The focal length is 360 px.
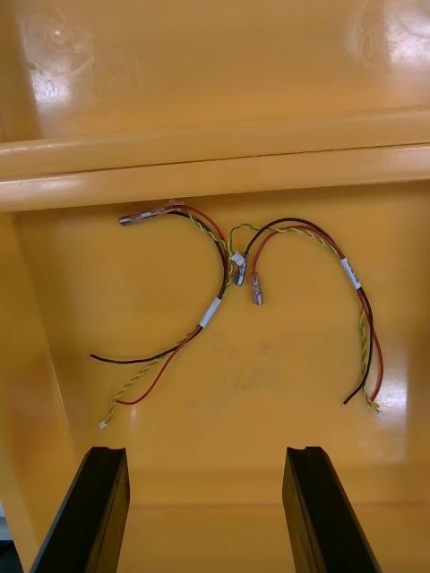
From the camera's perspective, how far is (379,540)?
0.275 m

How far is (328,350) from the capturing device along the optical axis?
0.837 feet

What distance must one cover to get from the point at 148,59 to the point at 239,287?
0.487ft

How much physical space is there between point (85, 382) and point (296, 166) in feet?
0.721

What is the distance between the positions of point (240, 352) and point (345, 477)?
0.148 m

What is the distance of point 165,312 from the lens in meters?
0.251

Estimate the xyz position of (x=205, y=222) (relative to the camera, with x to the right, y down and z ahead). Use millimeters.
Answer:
(-1, -41, 229)

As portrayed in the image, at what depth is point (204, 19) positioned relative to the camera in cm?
19.3

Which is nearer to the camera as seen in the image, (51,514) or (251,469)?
(51,514)

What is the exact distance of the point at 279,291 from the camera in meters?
0.242

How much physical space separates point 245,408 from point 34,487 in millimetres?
159

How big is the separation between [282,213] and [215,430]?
176 millimetres

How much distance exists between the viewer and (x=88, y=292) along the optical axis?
0.817ft

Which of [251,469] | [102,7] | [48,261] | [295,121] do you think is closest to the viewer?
[295,121]

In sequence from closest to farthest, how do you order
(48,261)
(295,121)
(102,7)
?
(295,121) → (102,7) → (48,261)

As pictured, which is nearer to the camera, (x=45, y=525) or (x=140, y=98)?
(x=140, y=98)

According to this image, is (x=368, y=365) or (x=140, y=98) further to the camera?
(x=368, y=365)

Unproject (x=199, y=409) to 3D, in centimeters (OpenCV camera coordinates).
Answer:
(-0.6, 9.7, 27.7)

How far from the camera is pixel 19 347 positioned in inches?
9.25

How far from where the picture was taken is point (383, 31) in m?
0.191

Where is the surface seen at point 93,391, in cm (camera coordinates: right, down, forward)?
(-8.9, 8.3, 27.7)

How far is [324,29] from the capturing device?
0.629ft

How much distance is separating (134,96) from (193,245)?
0.314 ft
